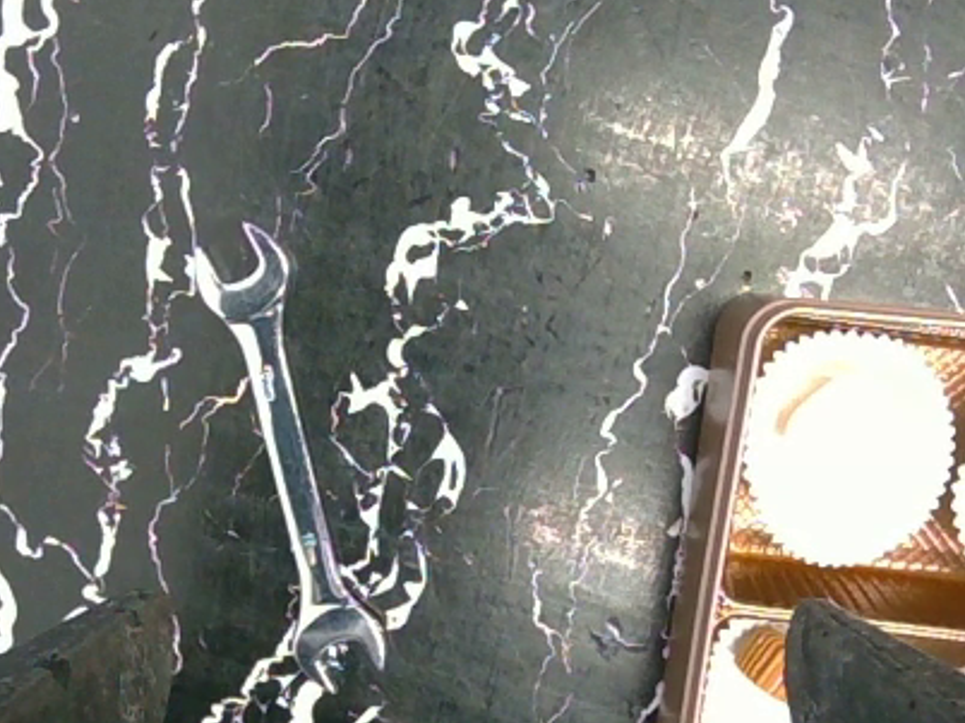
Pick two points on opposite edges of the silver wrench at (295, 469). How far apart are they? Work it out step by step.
Real span ≈ 13.9 cm
Endpoints: (244, 279), (342, 643)
Apparent span = √((342 − 244)² + (643 − 279)²) = 377 px
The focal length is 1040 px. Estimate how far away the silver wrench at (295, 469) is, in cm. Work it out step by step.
Distance = focal length × real span ÷ apparent span = 1040 × 13.9 ÷ 377 = 38.3 cm
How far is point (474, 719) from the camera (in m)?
0.401
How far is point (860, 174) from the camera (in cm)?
34.9
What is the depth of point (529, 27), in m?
0.344
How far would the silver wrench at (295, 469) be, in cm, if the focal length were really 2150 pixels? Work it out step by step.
Distance = focal length × real span ÷ apparent span = 2150 × 13.9 ÷ 377 = 79.3 cm
